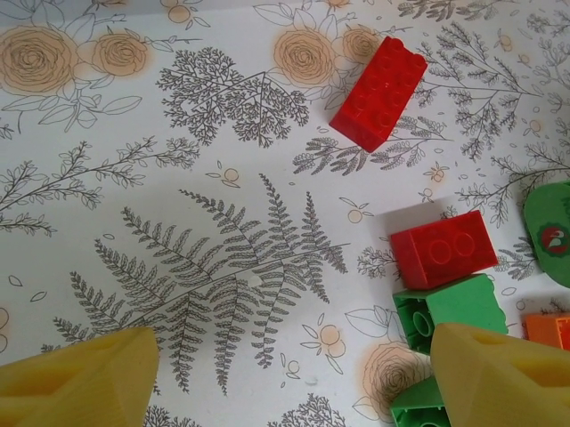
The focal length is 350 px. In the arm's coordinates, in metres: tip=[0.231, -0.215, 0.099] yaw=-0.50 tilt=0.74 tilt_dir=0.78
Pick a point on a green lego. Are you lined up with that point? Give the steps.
Green lego: pixel (450, 313)
Spot straight below the gripper: (251, 324)
Error right in the picture ≈ 0.092 m
Error up in the picture ≈ 0.005 m
Picture right, in the arm's axes = (cos(yaw), sin(yaw)) = (cos(-0.50), sin(-0.50)) = (0.878, -0.479)
Picture up, in the arm's axes = (-sin(yaw), cos(yaw)) = (0.479, 0.878)
Move = error right * picture right + error up * picture up = 0.092 * (0.878, -0.479) + 0.005 * (0.479, 0.878) = (0.083, -0.040) m
Goal = tip + move = (0.231, -0.215) + (0.083, -0.040) = (0.314, -0.255) m
Length of the move = sqrt(0.083^2 + (-0.040)^2) = 0.092 m
Lined up (within 0.02 m)? 0.092 >= 0.02, so no
